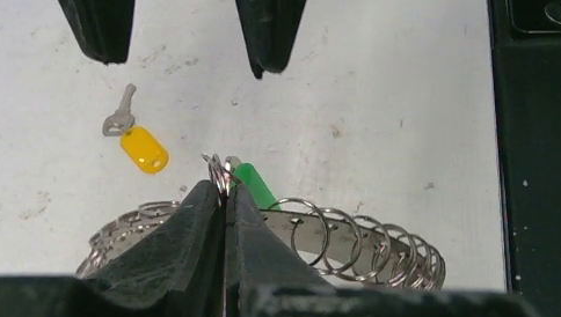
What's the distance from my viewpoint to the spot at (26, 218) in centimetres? approx. 34.6 cm
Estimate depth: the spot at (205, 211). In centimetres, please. approx. 11.6 cm
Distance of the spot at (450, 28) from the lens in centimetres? approx. 37.7 cm
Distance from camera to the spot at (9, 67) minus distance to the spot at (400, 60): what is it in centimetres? approx. 8.4 cm
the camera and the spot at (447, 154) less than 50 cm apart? yes
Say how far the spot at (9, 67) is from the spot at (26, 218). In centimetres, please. approx. 18.3 cm
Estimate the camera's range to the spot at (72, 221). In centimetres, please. approx. 33.7 cm
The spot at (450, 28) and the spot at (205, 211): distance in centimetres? approx. 31.7 cm
